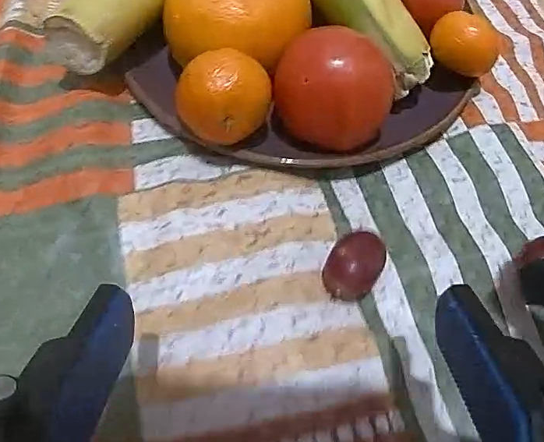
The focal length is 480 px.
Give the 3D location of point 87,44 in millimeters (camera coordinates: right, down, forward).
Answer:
(-78, -72, 181)

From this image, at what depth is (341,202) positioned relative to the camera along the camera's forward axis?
0.194m

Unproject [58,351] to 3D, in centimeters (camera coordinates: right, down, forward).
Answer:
(-4.3, 2.7, 8.8)

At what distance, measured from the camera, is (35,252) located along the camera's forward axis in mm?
177

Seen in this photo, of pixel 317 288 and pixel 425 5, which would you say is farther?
pixel 425 5

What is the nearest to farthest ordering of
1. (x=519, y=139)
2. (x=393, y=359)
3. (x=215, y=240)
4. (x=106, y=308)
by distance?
(x=106, y=308) < (x=393, y=359) < (x=215, y=240) < (x=519, y=139)

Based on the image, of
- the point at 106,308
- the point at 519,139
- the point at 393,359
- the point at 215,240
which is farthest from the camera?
the point at 519,139

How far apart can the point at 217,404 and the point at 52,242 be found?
0.299ft

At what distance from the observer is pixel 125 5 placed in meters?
0.186

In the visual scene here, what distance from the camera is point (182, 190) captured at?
0.625 ft

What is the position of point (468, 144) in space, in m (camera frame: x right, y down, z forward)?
(0.090, -0.034, 0.205)

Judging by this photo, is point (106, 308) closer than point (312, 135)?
Yes

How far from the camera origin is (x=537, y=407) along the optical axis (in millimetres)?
71

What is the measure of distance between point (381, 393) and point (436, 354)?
0.087 ft

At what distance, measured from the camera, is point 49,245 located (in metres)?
0.178

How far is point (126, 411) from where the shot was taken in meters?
0.149

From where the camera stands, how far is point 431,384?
6.10 inches

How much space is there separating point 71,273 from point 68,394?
0.337 ft

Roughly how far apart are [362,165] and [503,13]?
0.506 feet

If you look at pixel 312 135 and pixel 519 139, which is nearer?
pixel 312 135

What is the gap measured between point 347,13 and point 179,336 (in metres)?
0.151

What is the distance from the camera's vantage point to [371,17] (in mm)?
192

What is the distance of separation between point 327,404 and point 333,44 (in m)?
0.130
